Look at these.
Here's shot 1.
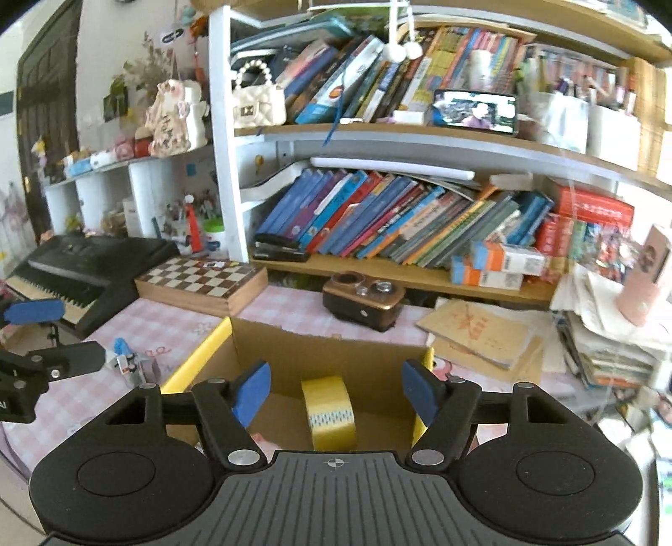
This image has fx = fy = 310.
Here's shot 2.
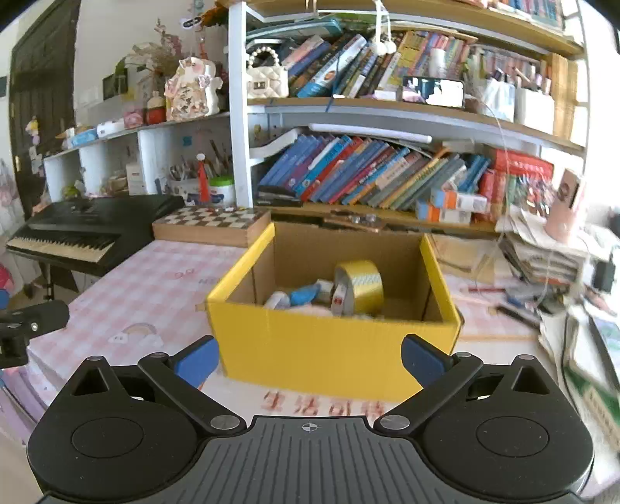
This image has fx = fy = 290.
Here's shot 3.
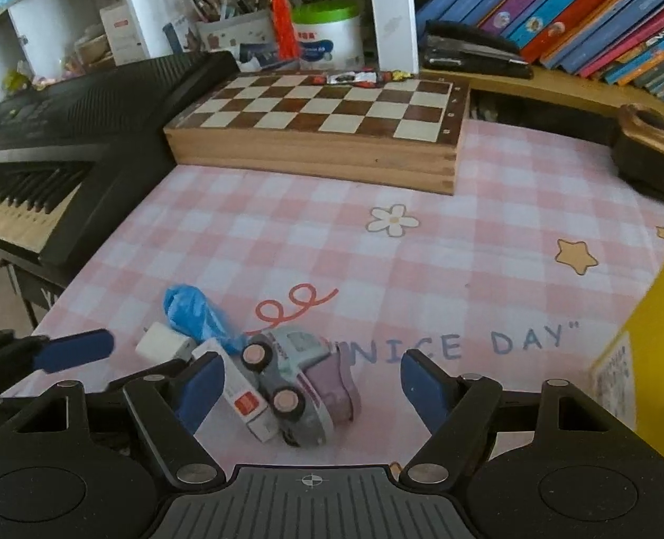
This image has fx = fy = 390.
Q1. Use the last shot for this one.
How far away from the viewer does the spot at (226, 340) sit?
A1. ~21.6 centimeters

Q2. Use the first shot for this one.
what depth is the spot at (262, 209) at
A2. ~71.3 centimeters

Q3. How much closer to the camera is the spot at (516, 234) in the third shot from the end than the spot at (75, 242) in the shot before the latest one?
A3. 11.1 centimeters

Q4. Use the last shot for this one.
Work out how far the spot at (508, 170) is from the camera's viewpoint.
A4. ~31.8 centimeters

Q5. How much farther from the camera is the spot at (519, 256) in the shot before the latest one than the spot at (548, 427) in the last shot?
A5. 43.6 centimeters

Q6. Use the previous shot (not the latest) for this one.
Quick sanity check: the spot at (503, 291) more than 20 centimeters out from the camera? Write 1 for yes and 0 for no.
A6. 1

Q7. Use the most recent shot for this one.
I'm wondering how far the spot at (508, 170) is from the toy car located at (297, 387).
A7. ~26.7 centimeters

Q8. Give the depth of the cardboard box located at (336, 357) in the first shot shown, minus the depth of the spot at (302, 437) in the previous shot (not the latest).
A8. 28.3 centimeters

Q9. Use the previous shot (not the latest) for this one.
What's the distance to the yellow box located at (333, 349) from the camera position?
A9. ~26.0 centimeters

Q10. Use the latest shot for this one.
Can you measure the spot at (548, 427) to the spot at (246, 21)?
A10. ~65.3 centimeters

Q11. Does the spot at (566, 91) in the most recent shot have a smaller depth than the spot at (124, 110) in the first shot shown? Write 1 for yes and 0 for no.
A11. 1

